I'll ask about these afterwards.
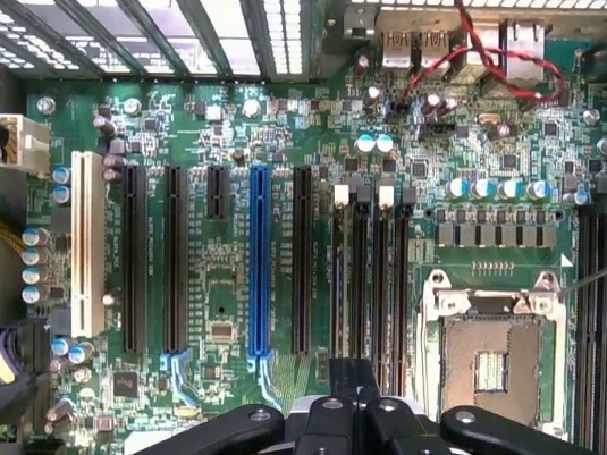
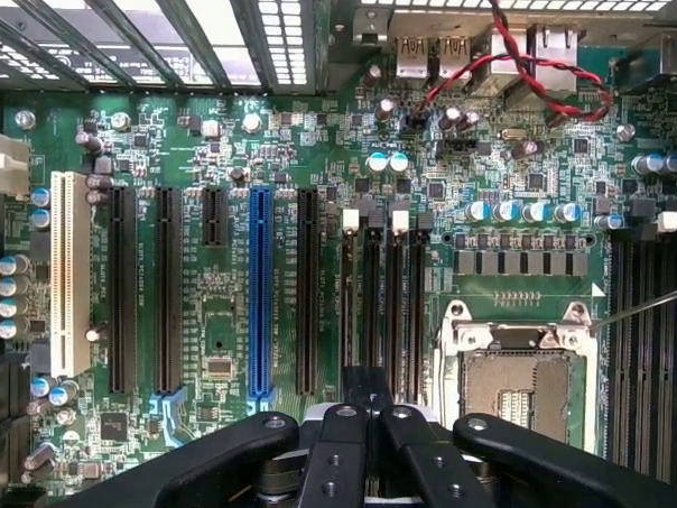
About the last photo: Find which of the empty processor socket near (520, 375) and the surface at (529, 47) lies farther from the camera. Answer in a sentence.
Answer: The empty processor socket near (520, 375) sits farther back.
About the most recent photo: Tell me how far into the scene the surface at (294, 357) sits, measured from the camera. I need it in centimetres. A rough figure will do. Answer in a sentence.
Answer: That's 20 cm.
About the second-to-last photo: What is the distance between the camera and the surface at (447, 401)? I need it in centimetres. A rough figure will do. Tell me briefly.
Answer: About 22 cm.
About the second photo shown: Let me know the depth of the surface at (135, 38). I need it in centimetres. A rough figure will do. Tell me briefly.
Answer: Estimated at 15 cm.
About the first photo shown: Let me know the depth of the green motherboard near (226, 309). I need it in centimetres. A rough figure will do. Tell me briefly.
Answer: 22 cm or so.
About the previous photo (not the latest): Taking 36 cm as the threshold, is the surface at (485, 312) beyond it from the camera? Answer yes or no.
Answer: no
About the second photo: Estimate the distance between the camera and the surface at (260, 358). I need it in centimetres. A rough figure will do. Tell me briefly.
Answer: Roughly 19 cm.
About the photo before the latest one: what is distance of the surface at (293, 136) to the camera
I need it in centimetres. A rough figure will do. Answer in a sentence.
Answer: The camera is 22 cm from the surface at (293, 136).
